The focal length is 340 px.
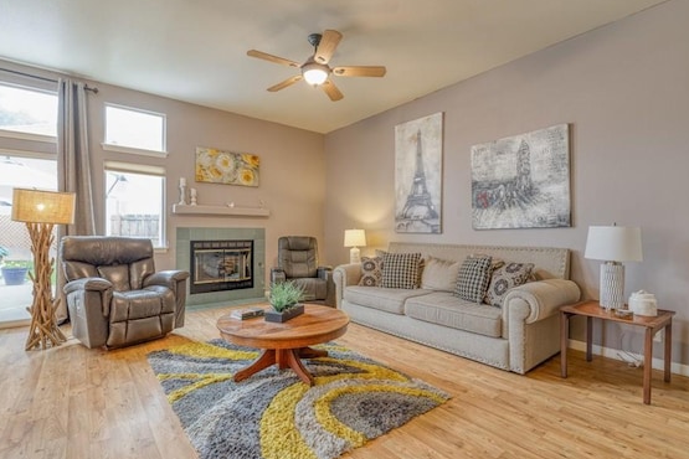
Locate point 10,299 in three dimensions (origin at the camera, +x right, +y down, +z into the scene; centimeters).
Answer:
(-368, 78, 368)

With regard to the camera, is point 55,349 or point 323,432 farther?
point 55,349

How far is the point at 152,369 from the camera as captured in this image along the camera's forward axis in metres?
2.62

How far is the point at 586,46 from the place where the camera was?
123 inches

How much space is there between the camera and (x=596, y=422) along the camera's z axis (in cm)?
198

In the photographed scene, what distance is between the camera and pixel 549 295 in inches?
105

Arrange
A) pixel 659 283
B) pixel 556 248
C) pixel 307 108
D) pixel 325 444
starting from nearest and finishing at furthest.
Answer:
pixel 325 444
pixel 659 283
pixel 556 248
pixel 307 108

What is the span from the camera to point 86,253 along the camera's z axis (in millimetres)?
3395

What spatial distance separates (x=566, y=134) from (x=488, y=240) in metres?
1.25

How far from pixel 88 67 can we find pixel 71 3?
4.09 feet

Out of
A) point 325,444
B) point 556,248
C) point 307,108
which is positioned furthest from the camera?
point 307,108

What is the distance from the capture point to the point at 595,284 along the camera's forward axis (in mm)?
3050

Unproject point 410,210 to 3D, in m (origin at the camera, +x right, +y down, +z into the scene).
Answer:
(0.89, -0.26, 4.66)

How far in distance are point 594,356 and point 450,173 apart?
2.34 m

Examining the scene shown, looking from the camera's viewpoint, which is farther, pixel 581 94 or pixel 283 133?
pixel 283 133

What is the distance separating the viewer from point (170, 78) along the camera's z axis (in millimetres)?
4043

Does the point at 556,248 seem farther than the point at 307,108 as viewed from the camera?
No

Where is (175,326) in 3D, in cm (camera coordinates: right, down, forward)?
(-171, 99, 341)

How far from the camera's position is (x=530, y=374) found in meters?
2.66

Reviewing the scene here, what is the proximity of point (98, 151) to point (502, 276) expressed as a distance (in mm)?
4761

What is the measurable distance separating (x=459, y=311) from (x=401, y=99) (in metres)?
3.01

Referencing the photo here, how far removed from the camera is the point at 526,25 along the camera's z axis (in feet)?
9.86

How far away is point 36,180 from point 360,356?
4094 millimetres
